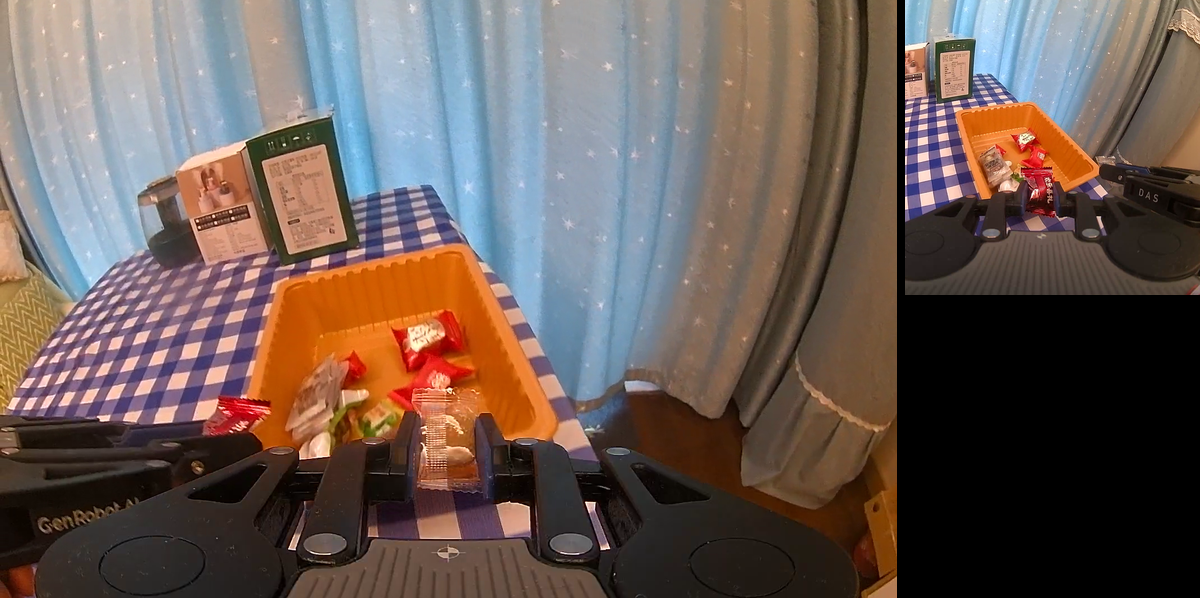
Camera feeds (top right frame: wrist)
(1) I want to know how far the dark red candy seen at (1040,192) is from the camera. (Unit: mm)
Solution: 149 mm
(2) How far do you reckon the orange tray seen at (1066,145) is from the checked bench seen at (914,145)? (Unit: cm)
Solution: 35.2 cm
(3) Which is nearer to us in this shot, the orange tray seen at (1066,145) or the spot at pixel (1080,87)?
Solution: The orange tray seen at (1066,145)
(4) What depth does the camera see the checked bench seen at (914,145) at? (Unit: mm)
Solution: 297 mm
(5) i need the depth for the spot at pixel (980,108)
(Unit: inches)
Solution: 14.3 in
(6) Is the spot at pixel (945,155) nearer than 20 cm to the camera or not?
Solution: No
